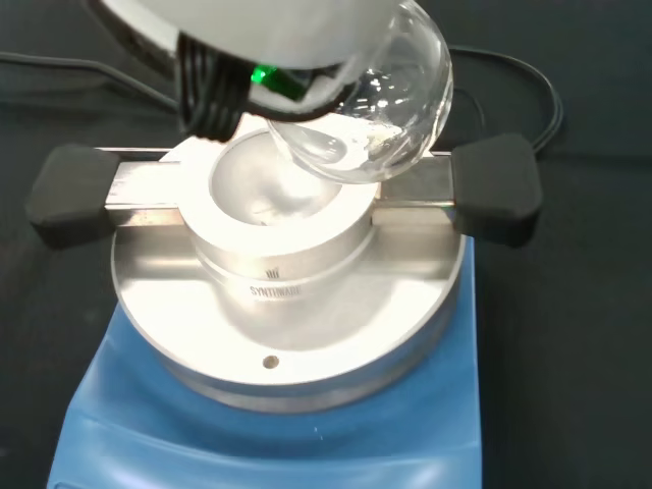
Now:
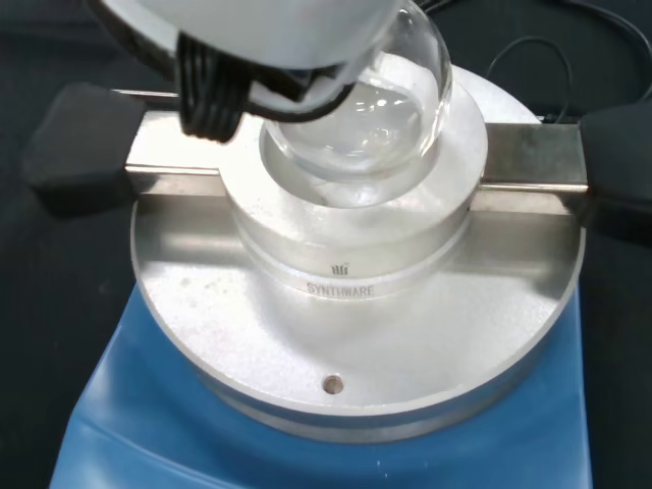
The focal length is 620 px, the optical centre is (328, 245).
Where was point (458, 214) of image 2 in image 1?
[362, 227]
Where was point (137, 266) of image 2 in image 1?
[117, 285]
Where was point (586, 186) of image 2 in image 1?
[453, 202]
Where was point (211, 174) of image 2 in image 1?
[171, 208]
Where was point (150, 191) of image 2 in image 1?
[125, 223]
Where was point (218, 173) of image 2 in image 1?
[177, 207]
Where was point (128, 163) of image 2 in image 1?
[107, 203]
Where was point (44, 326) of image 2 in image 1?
[40, 351]
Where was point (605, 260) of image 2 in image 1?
[514, 267]
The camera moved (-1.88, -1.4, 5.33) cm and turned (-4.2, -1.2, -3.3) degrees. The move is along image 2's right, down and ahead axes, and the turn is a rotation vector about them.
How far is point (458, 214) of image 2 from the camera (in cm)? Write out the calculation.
Same point in image 1: (362, 227)
Lens distortion: small
With the camera's turn undone = (362, 227) rotated by (4.2, 1.2, 3.3) degrees = (378, 184)
Shift in x = 378 - 458 = -80 px
Pixels from centre = 378 - 328 = 50 px
Depth = (focal length * move right - pixels from centre * move ahead) / shift = (620 * (-1.88) - 50 * 5.33) / (-80) = (-1165.6 - 266.5) / (-80) = -1432.1 / (-80) = 17.9 cm
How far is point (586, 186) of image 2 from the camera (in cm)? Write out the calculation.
Same point in image 1: (453, 202)
Lens distortion: small
With the camera's turn undone = (453, 202) rotated by (4.2, 1.2, 3.3) degrees = (471, 164)
Shift in x = 471 - 586 = -115 px
Pixels from centre = 471 - 328 = 143 px
Depth = (focal length * move right - pixels from centre * move ahead) / shift = (620 * (-1.88) - 143 * 5.33) / (-115) = (-1165.6 - 762.19) / (-115) = -1927.79 / (-115) = 16.8 cm
